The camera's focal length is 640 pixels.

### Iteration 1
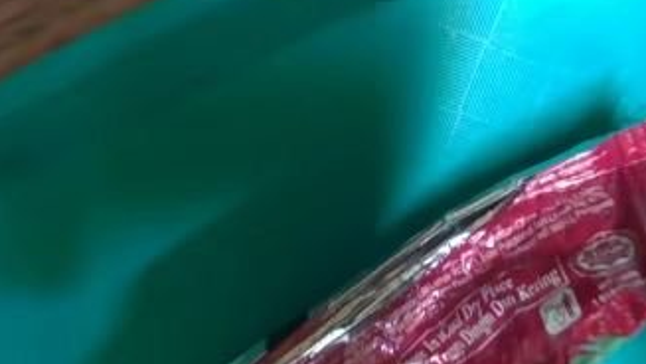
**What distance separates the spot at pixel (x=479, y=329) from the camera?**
10.7 cm

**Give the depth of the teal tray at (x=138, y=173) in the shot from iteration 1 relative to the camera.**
12.0 cm

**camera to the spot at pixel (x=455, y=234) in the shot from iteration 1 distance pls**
10.9 cm


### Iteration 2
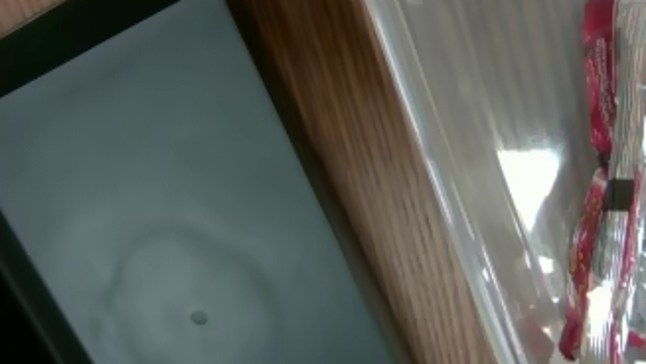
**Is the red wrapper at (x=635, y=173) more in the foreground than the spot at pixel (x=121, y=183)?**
Yep


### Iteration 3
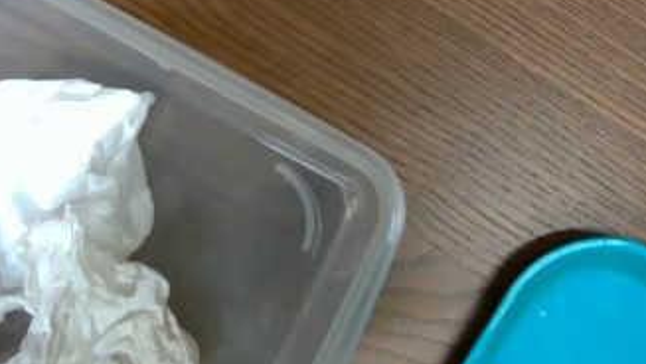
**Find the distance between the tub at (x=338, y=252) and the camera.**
27.8 cm

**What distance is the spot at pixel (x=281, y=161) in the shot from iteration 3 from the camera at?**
27.8 cm

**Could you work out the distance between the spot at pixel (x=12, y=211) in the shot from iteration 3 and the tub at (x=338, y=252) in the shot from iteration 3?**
12.9 cm

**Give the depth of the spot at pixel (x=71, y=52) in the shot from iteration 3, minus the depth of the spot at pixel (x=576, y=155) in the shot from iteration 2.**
3.9 cm

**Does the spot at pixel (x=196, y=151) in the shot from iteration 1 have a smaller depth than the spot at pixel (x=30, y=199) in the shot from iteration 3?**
Yep

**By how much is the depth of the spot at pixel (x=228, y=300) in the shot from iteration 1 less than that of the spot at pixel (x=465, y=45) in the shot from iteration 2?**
11.9 cm

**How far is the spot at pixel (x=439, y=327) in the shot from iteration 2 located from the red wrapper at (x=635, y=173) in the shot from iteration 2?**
11.9 cm

